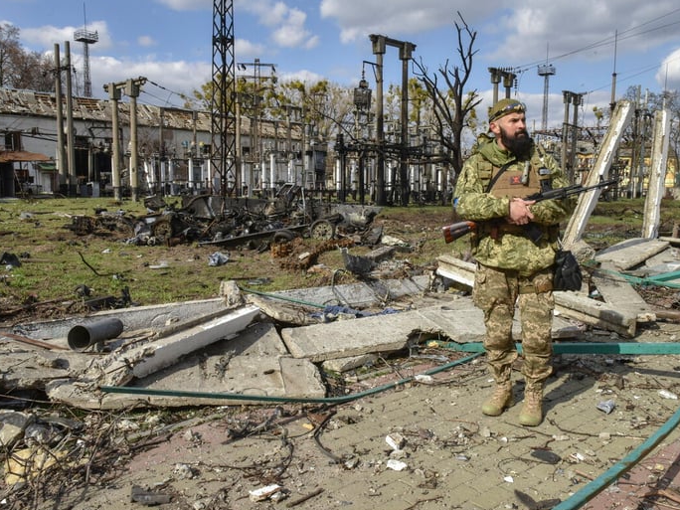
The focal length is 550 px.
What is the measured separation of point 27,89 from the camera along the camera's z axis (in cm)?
4974

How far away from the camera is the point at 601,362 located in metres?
4.94

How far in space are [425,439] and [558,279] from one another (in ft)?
4.51

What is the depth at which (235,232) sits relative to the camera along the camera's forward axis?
13.4 m

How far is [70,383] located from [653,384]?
14.6ft

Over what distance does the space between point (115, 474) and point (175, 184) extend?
35.1m

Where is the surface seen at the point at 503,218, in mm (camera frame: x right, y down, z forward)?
(1091, -246, 3649)

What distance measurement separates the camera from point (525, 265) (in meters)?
3.59

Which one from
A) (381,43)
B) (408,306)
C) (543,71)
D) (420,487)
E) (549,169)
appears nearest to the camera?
(420,487)

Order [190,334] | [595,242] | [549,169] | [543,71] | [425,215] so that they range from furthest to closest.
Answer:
[543,71]
[425,215]
[595,242]
[190,334]
[549,169]

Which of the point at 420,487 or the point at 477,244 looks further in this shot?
the point at 477,244

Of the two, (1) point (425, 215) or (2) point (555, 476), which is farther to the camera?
(1) point (425, 215)

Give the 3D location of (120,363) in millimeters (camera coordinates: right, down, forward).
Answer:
(-1579, 781, 3972)

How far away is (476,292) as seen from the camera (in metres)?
3.84

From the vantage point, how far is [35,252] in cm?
1130

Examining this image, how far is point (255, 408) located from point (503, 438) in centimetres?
171

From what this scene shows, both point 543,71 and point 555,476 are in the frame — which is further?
point 543,71

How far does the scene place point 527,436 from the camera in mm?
3454

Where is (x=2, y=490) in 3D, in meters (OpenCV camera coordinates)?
(-1.80, 1.25, 2.94)

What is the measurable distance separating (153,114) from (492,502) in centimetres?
5796

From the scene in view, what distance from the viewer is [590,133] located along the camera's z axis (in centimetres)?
3614

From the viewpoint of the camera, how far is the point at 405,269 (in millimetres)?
8908

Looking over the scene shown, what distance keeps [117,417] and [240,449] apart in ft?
3.29
